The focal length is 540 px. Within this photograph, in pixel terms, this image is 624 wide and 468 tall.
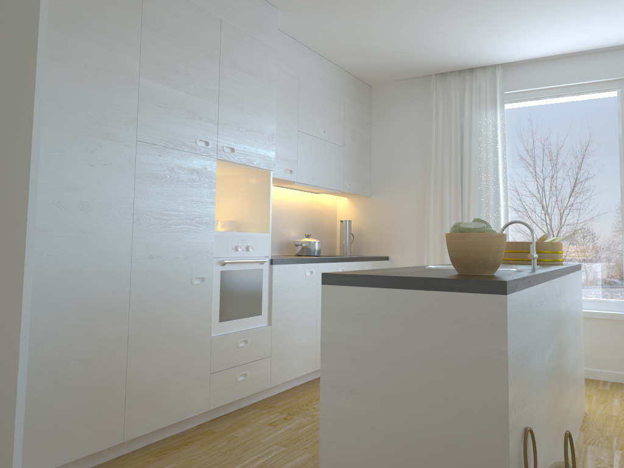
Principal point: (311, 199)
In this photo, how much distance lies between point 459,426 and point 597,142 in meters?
3.80

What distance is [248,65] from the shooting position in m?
3.49

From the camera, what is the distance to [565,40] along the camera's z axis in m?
4.30

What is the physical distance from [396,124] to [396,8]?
5.87 feet

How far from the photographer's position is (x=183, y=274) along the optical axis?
293cm

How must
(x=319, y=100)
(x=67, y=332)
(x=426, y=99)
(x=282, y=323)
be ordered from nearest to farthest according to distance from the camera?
(x=67, y=332) < (x=282, y=323) < (x=319, y=100) < (x=426, y=99)

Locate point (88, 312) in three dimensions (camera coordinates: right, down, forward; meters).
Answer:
(-1.00, 0.50, 2.42)

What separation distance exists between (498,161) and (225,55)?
2729mm

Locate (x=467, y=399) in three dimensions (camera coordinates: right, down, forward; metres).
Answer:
(0.44, 0.57, 1.54)

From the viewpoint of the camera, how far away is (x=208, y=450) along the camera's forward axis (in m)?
2.73

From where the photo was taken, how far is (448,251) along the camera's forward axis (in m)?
1.88

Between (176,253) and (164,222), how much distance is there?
0.19 metres

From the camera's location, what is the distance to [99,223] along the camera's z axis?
97.5 inches

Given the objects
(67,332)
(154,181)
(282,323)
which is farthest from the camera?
(282,323)

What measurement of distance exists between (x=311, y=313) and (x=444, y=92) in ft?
8.28

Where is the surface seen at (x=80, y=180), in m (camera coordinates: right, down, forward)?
(-1.03, -0.09, 2.40)

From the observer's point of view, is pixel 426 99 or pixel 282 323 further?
pixel 426 99

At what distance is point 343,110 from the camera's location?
506cm

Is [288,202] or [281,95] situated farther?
[288,202]

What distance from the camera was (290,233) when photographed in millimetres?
4932

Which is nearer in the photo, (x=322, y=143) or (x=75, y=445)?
(x=75, y=445)

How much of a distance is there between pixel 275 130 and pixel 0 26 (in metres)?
2.46

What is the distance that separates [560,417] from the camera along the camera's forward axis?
2.40m
